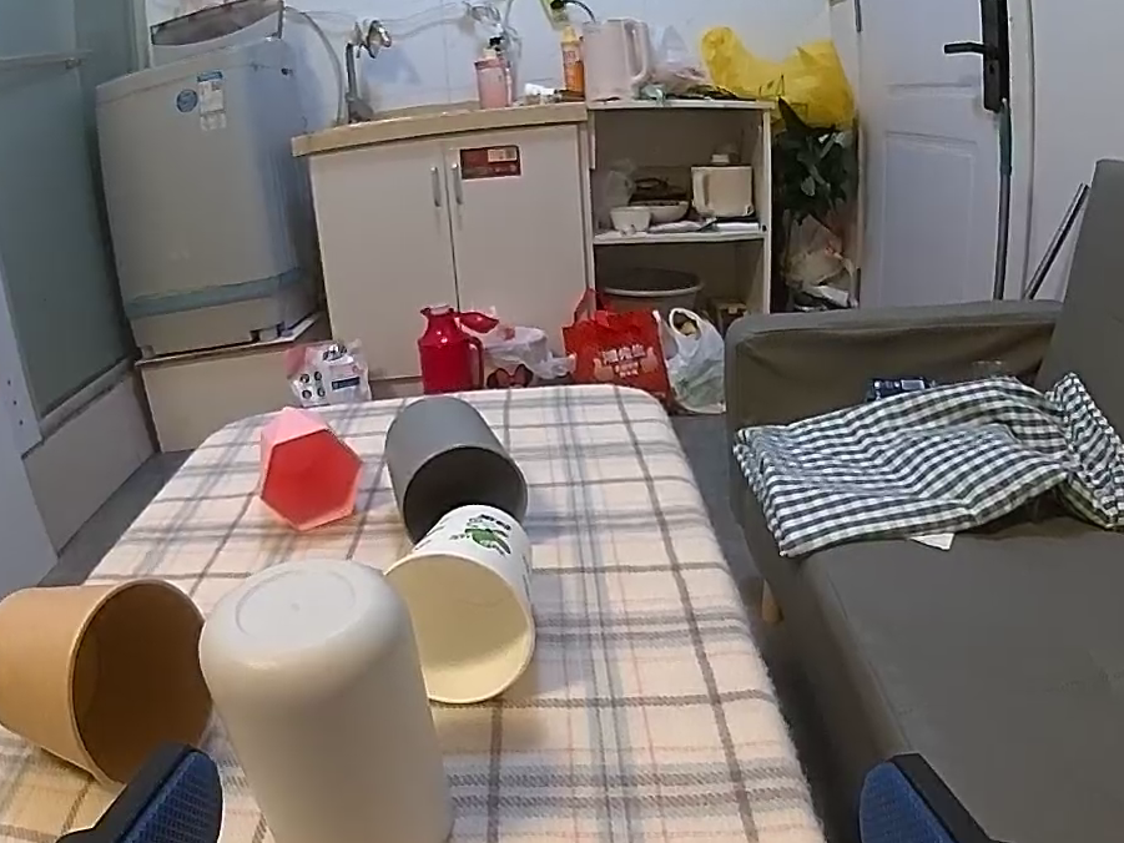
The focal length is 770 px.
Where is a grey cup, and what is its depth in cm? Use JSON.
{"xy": [453, 468], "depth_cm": 43.0}
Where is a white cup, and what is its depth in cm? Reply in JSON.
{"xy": [328, 717], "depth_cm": 21.3}
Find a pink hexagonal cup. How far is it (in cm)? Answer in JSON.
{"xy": [310, 480], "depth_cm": 47.5}
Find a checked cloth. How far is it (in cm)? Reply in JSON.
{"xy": [933, 455], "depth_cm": 86.7}
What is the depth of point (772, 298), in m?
2.149
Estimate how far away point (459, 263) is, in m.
1.912
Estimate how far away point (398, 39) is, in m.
1.939
